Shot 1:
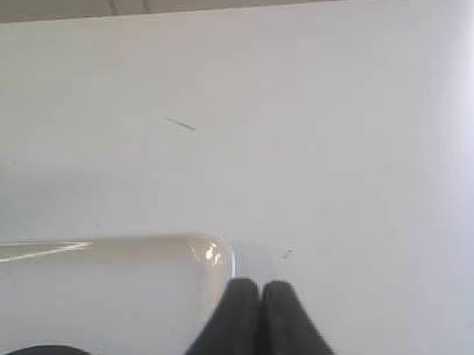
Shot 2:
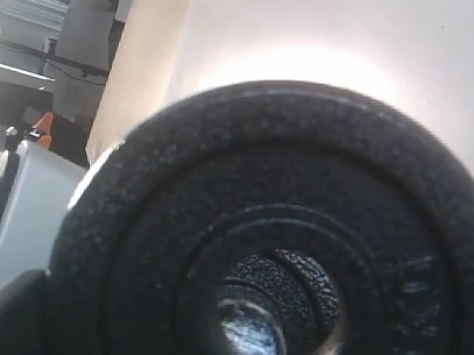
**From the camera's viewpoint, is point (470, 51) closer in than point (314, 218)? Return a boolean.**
false

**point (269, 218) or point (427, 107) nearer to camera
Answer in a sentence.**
It looks like point (269, 218) is nearer.

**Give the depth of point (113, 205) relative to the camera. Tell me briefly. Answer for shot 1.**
42.3cm from the camera.

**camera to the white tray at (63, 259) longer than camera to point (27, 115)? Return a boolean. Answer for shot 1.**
false

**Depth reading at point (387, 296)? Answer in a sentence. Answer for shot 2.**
The depth is 9.6cm.

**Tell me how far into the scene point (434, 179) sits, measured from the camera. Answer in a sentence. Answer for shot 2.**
It's 9.3cm away.

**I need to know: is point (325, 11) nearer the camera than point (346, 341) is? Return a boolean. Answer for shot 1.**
false

